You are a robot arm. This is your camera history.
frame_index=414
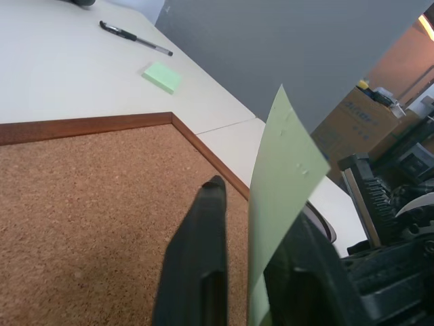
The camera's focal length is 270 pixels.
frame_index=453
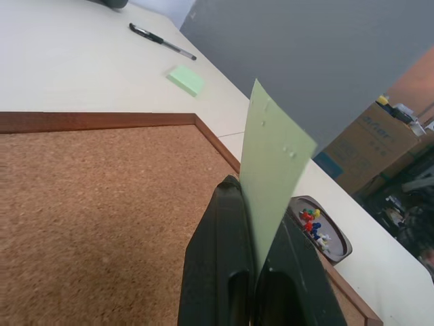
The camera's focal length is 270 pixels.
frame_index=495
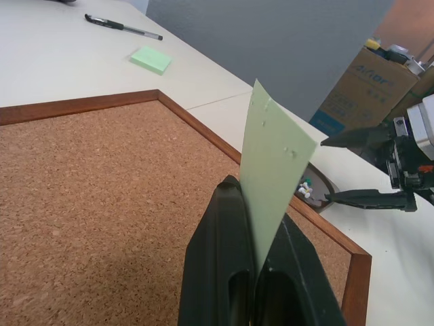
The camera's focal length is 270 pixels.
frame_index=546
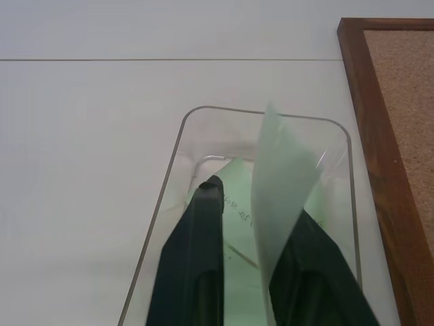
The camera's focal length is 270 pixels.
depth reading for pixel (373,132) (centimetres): 21
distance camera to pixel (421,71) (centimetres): 24
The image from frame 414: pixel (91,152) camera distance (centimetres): 21
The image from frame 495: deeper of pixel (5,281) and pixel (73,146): pixel (73,146)
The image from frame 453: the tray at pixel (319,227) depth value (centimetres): 33
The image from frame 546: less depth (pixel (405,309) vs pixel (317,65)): pixel (405,309)
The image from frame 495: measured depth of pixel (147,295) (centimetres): 14
